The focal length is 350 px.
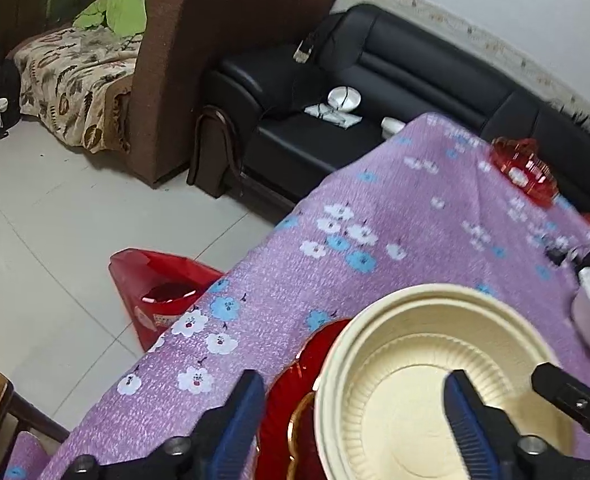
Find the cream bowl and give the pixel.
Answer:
[441, 429]

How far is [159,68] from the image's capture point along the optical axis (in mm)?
1017

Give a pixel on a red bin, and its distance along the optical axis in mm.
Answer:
(158, 293), 808 mm

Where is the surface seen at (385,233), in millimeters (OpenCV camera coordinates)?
(85, -7, 321)

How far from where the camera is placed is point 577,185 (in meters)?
1.15

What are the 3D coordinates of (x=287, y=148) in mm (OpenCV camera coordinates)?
(-29, -303, 1127)

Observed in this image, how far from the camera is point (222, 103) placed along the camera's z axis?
119.7 cm

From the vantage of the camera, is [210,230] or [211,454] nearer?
[211,454]

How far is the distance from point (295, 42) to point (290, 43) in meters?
0.03

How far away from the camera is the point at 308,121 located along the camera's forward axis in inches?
49.40

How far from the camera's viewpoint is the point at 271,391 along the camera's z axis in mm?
157

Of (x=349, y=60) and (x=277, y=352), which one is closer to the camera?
(x=277, y=352)

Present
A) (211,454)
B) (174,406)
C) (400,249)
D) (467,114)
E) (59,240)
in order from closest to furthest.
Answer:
(211,454)
(174,406)
(400,249)
(59,240)
(467,114)

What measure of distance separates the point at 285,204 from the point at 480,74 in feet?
3.25

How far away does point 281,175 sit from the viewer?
3.927ft

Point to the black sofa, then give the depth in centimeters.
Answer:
(413,89), 133.3 centimeters

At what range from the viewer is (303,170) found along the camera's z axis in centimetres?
113.9

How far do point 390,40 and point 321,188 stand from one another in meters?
1.31

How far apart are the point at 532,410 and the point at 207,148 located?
1363 millimetres

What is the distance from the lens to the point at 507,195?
1.651ft
